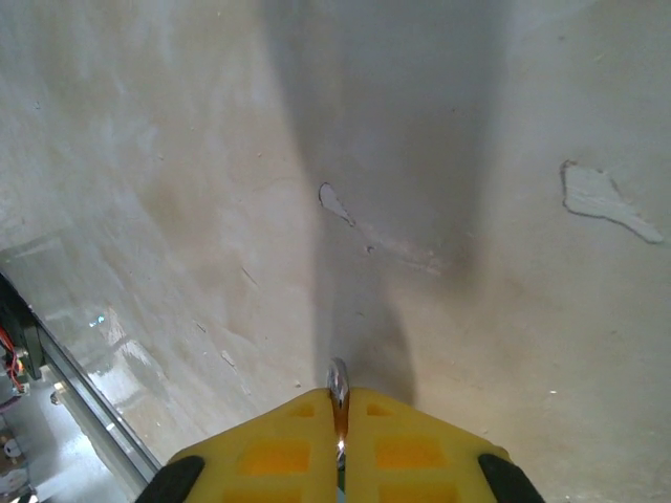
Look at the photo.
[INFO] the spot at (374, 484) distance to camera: 57 mm
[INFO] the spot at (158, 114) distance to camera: 130 mm
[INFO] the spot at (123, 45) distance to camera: 132 mm
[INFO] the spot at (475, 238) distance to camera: 76 mm
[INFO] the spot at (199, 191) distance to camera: 127 mm
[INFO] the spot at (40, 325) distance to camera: 324 mm
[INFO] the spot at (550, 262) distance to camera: 68 mm
